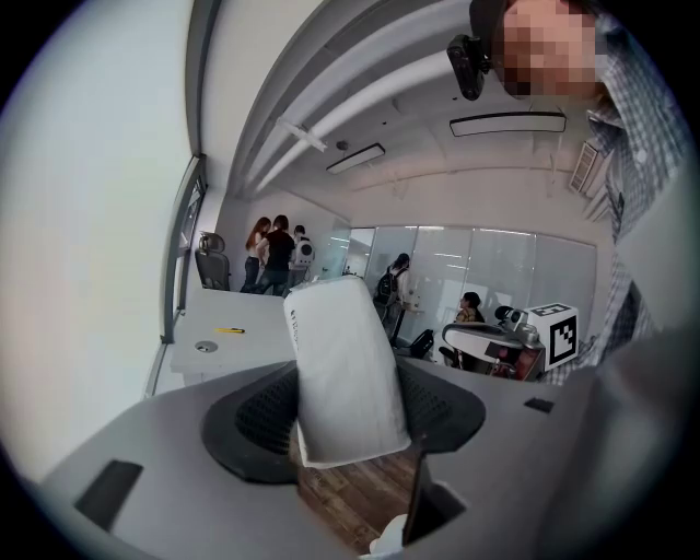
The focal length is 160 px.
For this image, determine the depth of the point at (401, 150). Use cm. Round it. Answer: 256 centimetres.
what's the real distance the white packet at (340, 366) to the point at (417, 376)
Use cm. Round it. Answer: 4 centimetres.
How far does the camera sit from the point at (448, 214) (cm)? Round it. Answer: 282 centimetres.
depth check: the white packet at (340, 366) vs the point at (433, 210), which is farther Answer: The point at (433, 210).
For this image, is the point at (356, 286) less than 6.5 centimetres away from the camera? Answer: No.
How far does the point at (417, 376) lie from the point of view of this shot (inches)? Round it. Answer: 3 inches.
